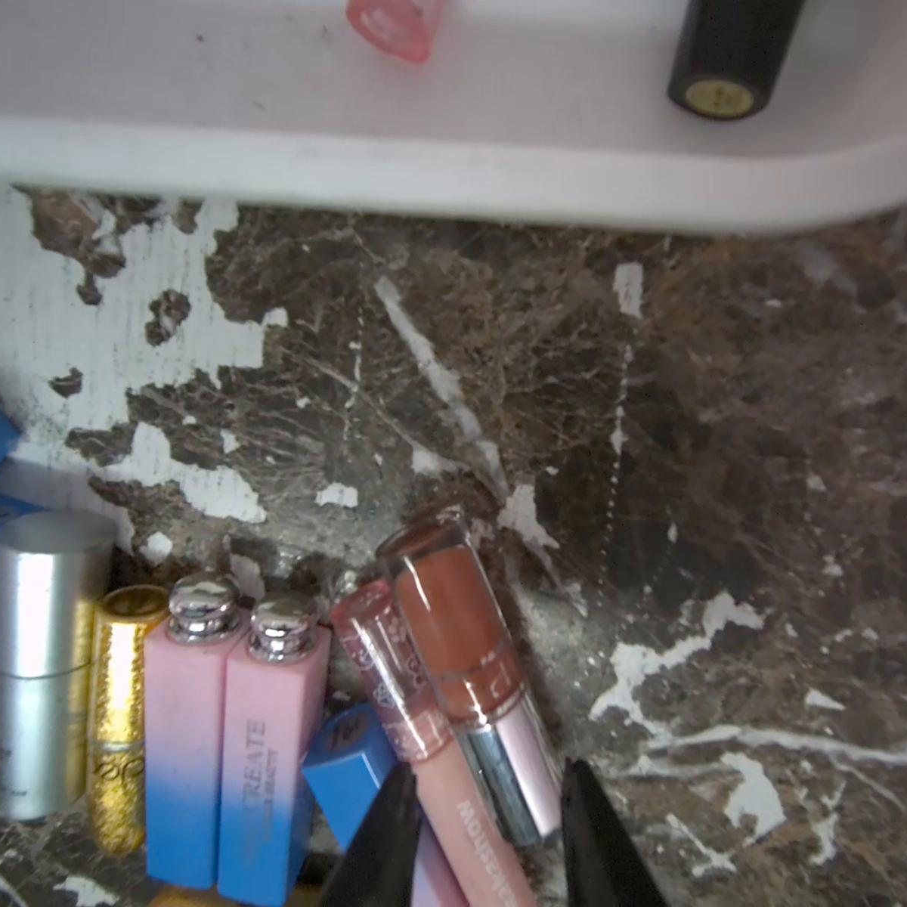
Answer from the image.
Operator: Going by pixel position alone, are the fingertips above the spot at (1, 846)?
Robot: yes
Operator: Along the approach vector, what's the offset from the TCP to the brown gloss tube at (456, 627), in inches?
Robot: approx. 1.0 inches
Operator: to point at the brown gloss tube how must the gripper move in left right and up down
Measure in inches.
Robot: 0.3 inches left, 0.1 inches up
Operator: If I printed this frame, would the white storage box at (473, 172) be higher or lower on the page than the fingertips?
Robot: higher
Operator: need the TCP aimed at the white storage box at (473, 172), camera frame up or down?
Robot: up
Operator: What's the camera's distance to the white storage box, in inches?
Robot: approx. 2.0 inches
